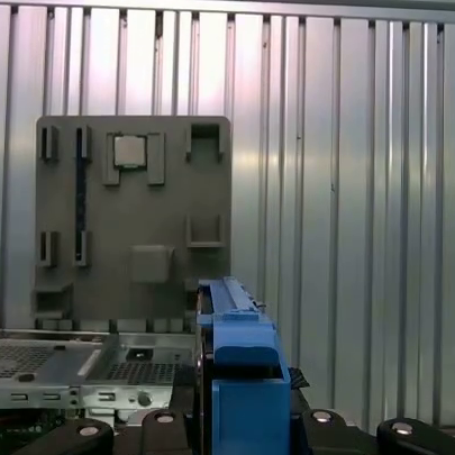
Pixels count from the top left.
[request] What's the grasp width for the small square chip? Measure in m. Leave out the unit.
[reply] 0.033
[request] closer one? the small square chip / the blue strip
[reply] blue strip
